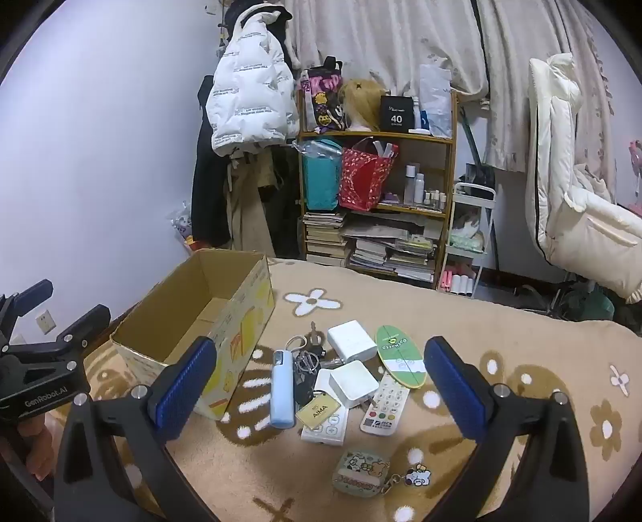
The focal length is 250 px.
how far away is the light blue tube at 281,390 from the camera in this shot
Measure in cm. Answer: I'd say 27.7 cm.
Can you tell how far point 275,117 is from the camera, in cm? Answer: Approximately 78.5 cm.
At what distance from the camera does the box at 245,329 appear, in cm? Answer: 33.2 cm.
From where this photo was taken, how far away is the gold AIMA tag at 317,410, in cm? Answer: 25.9 cm.
